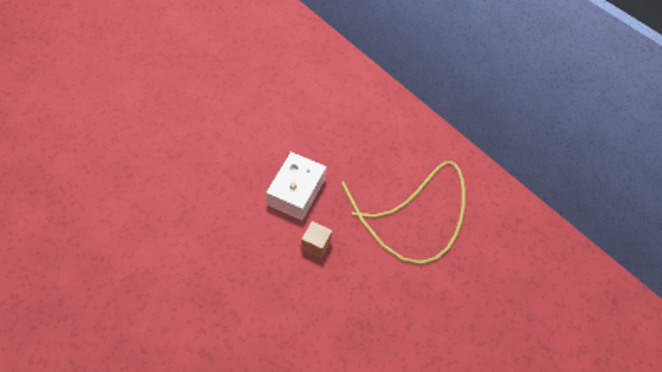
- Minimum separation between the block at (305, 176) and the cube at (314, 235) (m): 0.021 meters
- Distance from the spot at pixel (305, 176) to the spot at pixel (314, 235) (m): 0.090 meters
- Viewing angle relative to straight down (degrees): 31 degrees
